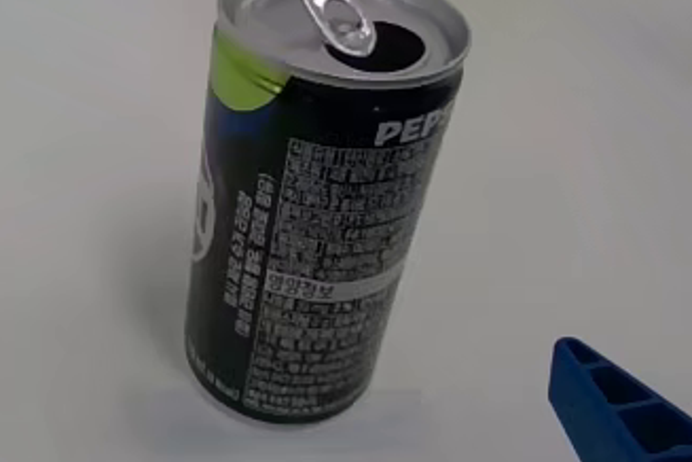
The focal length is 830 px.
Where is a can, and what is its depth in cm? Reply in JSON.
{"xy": [318, 221], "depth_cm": 17.0}
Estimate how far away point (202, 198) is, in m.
0.192
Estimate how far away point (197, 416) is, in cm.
20.8
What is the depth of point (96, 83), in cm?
33.1
